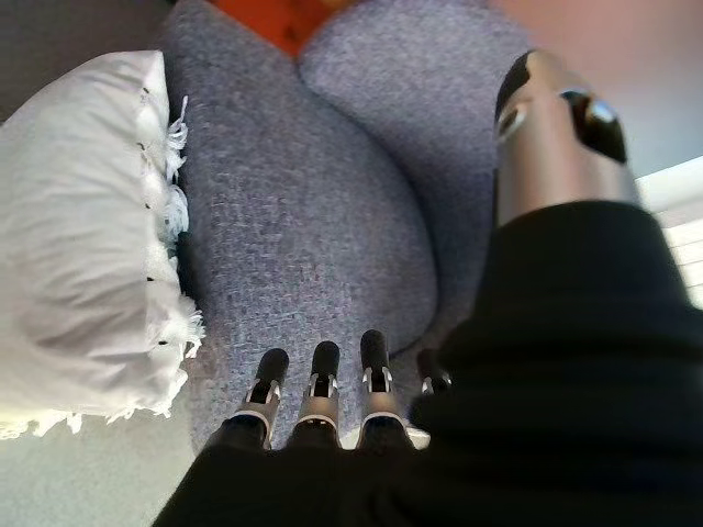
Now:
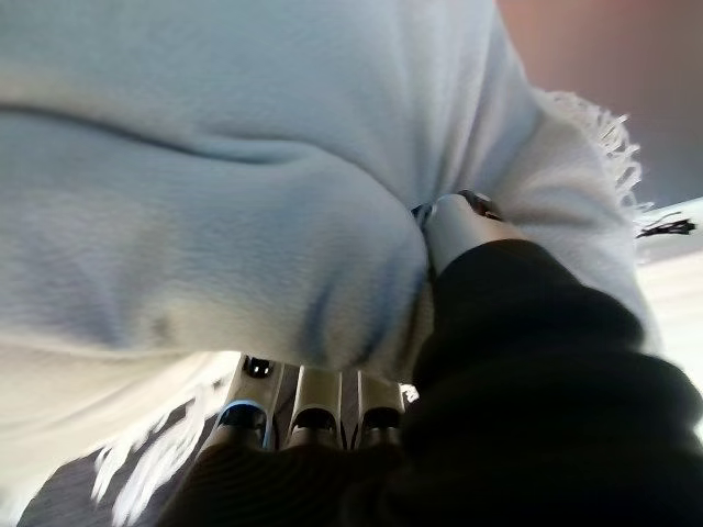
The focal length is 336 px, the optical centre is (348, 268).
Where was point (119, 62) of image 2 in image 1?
out of view
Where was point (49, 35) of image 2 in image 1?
out of view
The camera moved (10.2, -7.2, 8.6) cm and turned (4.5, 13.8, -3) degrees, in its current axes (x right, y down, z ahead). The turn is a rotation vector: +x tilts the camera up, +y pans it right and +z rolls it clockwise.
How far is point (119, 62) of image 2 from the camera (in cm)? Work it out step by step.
In image 1: out of view, so can't triangulate
Depth ≈ 6.5 cm
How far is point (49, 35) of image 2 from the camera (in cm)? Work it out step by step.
In image 1: out of view, so can't triangulate
Depth ≈ 6.1 cm
